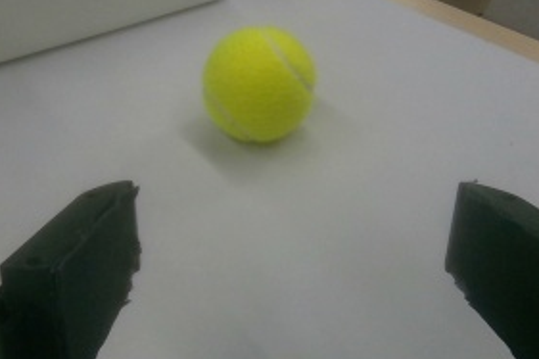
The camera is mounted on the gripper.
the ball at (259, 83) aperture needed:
6.2 centimeters
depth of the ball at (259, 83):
21.8 centimeters
